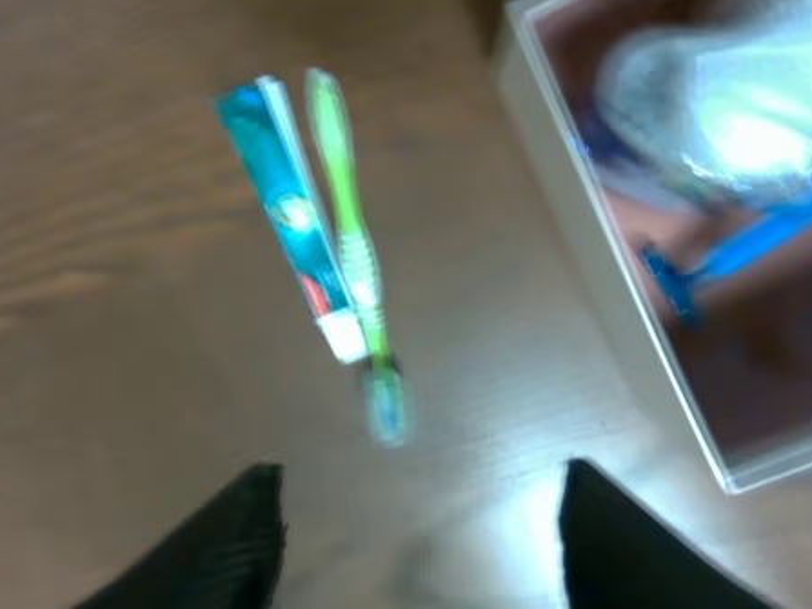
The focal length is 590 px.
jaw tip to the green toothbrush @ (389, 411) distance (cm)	22.2
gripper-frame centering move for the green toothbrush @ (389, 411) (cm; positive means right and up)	-0.9, -12.8
